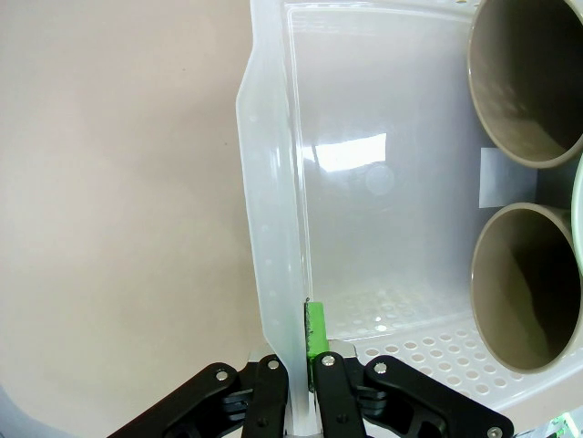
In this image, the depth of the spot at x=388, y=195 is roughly 18.5 centimeters.
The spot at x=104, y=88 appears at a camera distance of 18.0 centimeters.
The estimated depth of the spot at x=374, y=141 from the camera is 17.7 centimeters.
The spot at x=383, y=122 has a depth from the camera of 17.4 centimeters.
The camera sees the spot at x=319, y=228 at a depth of 19.7 centimeters.
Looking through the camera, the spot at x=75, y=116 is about 18.6 centimeters away.
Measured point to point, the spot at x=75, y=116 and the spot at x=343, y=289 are 21.6 centimeters apart.
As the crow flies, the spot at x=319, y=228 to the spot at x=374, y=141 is 6.0 centimeters.
